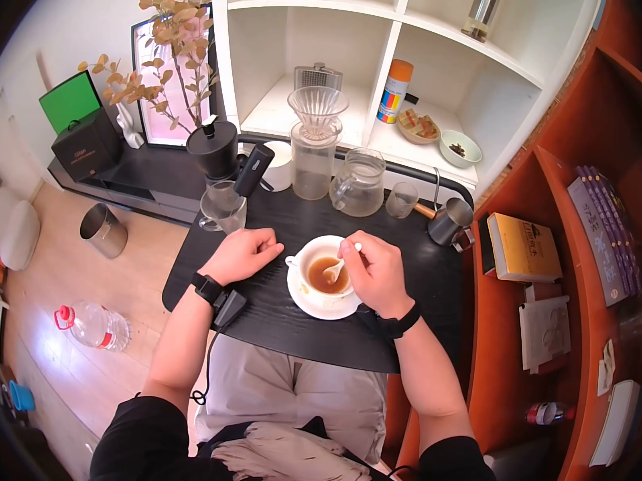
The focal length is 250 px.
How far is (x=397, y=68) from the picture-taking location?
0.495 metres

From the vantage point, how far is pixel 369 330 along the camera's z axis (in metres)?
0.391

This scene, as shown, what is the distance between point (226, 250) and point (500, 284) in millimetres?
649

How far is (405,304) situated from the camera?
329 millimetres

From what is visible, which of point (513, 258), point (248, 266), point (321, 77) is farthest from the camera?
point (321, 77)

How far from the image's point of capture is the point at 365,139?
57.1 cm

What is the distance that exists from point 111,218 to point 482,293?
5.279 ft

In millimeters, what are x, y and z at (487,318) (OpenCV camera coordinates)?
(405, 195, 483)

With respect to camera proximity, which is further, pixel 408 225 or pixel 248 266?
pixel 408 225

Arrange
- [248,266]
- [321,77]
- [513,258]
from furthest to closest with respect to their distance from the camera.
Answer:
[321,77], [513,258], [248,266]

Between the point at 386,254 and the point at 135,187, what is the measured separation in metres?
1.268

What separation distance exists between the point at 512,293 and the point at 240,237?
26.51 inches

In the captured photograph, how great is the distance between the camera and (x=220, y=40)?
374 millimetres

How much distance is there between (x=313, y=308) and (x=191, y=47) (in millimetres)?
793

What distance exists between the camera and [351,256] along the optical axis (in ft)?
1.039

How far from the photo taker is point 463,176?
578 millimetres

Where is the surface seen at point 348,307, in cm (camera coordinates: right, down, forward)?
(4.5, 11.1, 39.9)

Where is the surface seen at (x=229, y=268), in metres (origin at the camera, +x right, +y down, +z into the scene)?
(-0.143, 0.044, 0.365)

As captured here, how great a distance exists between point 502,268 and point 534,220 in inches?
10.04

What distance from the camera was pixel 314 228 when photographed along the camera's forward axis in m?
0.515

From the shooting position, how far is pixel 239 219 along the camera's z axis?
452mm

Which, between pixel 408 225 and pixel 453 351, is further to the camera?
pixel 408 225

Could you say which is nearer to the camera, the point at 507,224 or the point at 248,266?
the point at 248,266
